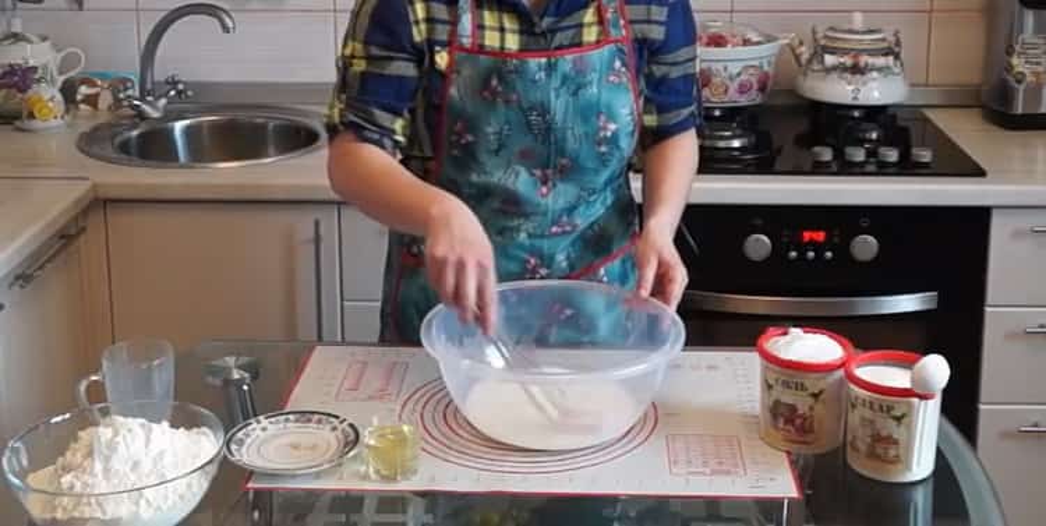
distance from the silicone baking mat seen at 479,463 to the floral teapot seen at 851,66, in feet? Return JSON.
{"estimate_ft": 6.2}

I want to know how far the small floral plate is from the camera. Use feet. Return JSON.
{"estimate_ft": 8.9}

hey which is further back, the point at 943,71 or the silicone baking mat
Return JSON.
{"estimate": "point at 943,71"}

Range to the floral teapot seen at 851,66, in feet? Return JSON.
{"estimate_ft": 14.3}

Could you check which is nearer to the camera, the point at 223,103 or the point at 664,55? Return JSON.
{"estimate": "point at 664,55"}

